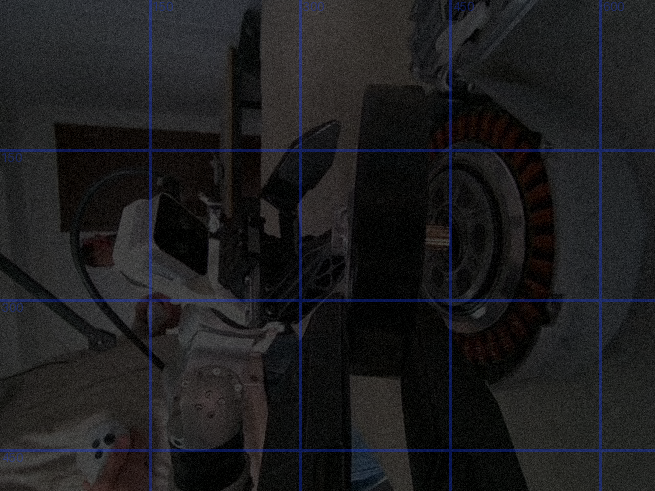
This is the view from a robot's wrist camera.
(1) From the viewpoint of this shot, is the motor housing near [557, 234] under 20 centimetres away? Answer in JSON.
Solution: {"result": true}
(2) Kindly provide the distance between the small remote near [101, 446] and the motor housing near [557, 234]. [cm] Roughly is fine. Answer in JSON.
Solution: {"result_cm": 72}
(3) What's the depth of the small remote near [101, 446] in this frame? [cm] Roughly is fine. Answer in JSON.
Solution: {"result_cm": 61}
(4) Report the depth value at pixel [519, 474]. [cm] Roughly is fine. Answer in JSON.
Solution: {"result_cm": 6}
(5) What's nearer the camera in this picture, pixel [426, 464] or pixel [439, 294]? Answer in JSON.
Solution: {"result": "pixel [426, 464]"}
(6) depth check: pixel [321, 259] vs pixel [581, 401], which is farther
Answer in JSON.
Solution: {"result": "pixel [321, 259]"}
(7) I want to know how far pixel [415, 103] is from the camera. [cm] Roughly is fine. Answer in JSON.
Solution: {"result_cm": 9}
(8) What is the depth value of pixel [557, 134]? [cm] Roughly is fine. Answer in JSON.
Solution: {"result_cm": 10}
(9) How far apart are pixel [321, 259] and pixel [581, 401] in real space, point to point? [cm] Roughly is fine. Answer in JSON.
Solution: {"result_cm": 11}
